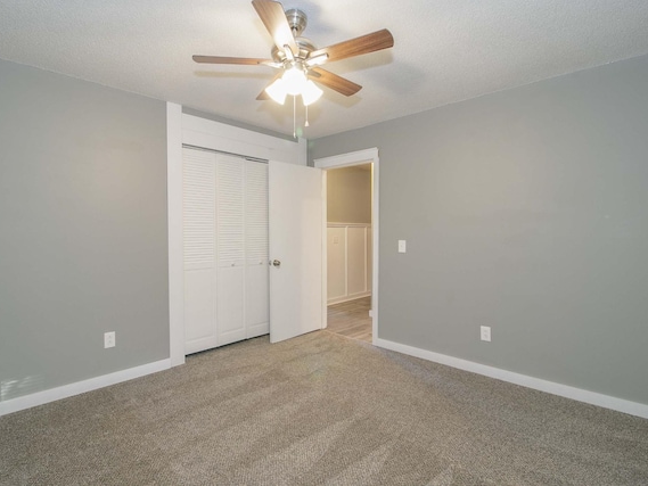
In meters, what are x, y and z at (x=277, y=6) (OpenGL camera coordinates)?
(-0.19, 0.97, -1.38)

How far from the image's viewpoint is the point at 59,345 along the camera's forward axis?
2375mm

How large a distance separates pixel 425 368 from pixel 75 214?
3096mm

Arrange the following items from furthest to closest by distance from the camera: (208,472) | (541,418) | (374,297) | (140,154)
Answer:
1. (374,297)
2. (140,154)
3. (541,418)
4. (208,472)

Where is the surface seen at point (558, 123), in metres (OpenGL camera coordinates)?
(1.73, 0.88, -2.57)

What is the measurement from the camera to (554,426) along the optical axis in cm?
216

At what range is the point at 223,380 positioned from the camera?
2704 millimetres

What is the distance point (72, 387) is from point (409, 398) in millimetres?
2469

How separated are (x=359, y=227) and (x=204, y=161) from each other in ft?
11.3

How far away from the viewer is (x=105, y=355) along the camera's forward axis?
2591 millimetres

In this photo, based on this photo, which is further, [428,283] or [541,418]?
[428,283]

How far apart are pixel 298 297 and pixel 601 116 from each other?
3.03 metres

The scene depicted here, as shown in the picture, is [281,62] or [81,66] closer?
[281,62]

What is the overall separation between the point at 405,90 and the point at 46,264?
9.83ft

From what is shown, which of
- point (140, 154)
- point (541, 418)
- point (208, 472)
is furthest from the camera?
point (140, 154)

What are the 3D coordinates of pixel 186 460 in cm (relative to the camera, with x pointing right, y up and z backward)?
(-73, -116, -177)

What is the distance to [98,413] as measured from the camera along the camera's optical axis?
7.17 feet

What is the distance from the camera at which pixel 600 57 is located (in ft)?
7.52

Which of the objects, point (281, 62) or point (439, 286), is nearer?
point (281, 62)

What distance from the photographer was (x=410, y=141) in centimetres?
333

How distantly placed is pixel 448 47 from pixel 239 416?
8.84 ft

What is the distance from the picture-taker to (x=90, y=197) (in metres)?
2.50

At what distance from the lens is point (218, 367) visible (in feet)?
9.75
